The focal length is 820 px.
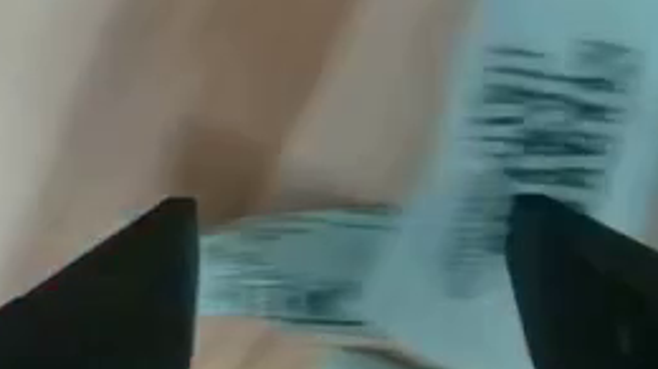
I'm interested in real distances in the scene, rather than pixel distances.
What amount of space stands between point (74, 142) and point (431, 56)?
0.194ft

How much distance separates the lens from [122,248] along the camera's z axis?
86mm

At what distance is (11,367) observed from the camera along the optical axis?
6.1 centimetres

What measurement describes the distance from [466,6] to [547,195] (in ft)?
0.096

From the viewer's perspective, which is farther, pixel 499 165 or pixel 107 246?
pixel 499 165

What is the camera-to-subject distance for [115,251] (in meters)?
0.085

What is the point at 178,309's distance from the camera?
3.62 inches

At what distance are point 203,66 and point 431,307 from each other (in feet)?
0.166

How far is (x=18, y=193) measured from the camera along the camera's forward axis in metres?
0.138

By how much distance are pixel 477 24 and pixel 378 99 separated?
1.8cm

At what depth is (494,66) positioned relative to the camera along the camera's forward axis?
0.114 m

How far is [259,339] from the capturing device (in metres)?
0.145

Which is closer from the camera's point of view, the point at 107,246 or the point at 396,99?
the point at 107,246

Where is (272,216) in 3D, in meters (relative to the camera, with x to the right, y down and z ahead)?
(-0.009, 0.005, 0.133)

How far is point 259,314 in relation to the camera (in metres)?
0.141

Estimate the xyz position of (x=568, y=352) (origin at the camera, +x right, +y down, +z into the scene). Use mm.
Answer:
(26, 18, 93)

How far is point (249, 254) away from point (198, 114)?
0.97 inches

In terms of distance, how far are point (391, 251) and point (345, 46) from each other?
33 millimetres

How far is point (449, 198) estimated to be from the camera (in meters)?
0.122

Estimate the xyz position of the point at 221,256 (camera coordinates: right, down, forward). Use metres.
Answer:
(-0.018, 0.011, 0.136)
